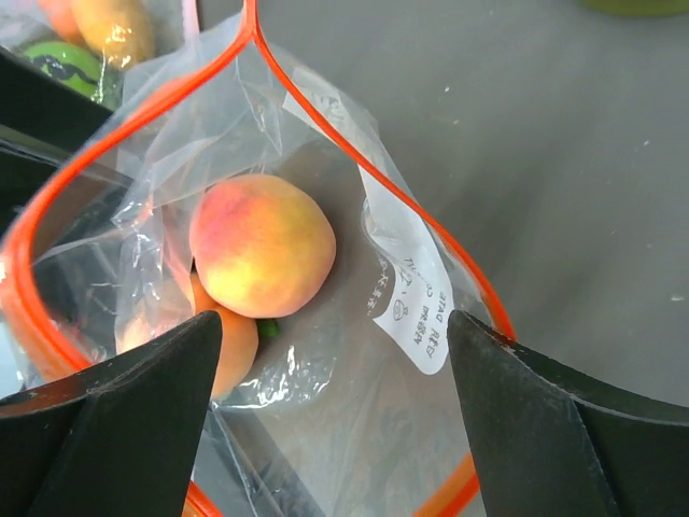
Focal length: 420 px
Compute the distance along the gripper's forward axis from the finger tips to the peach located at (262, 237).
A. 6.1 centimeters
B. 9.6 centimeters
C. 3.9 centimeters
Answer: A
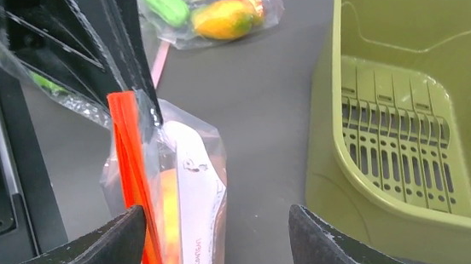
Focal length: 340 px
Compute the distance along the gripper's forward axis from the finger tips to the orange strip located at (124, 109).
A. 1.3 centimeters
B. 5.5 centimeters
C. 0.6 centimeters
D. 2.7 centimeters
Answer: D
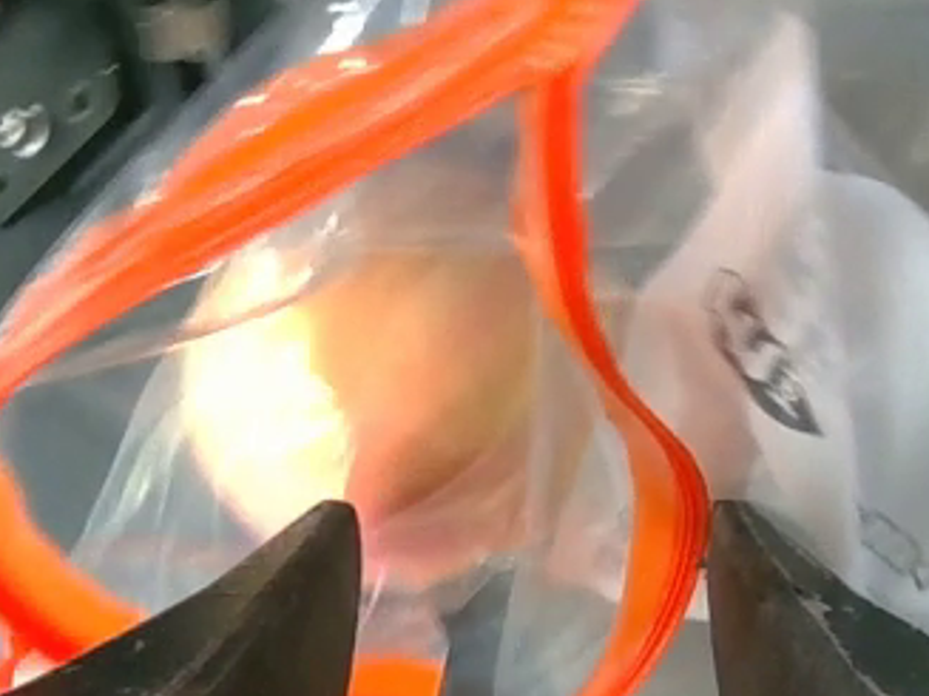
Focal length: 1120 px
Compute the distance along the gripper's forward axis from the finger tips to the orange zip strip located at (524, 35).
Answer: 2.4 centimeters.
